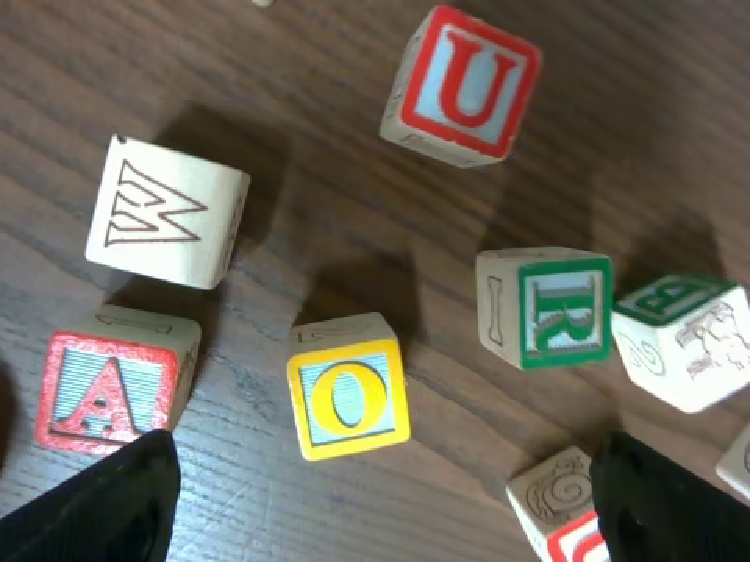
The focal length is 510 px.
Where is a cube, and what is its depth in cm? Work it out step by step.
Position in the image: (169, 203)
Edge pixels: (99, 197), (236, 231)
Size in the image = sqrt((236 - 99)**2 + (231 - 197)**2) = 141 px
True size ~ 3.1 cm
Distance = focal length * true size / size in the image = 510 * 3.1 / 141 = 11.2 cm
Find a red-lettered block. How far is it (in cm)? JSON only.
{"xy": [121, 359], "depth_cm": 12.1}
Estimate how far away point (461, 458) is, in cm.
17.3
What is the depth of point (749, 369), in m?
0.15
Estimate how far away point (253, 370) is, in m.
0.16
